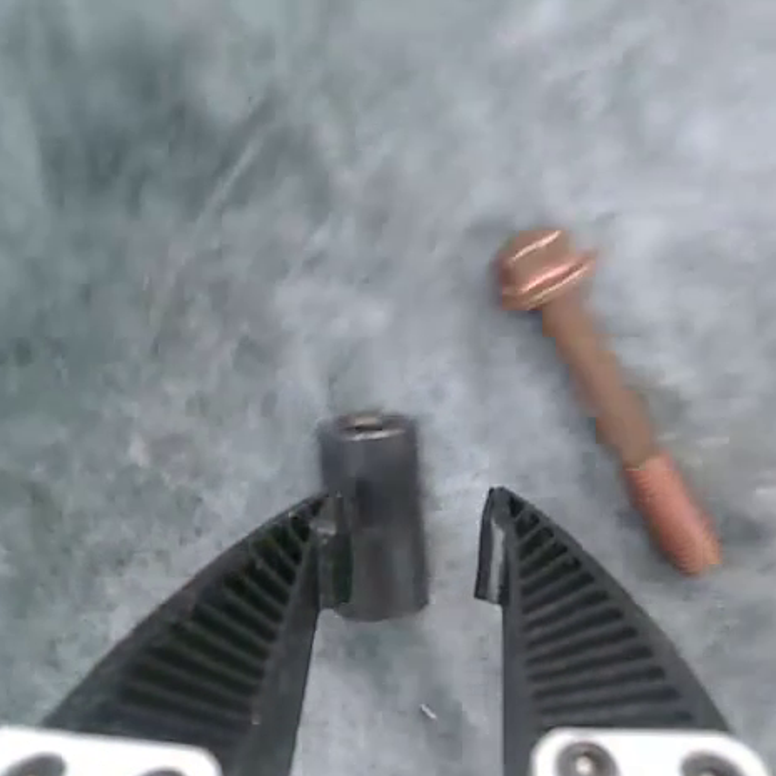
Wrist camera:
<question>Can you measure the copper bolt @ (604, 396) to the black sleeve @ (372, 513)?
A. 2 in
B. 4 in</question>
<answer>A. 2 in</answer>
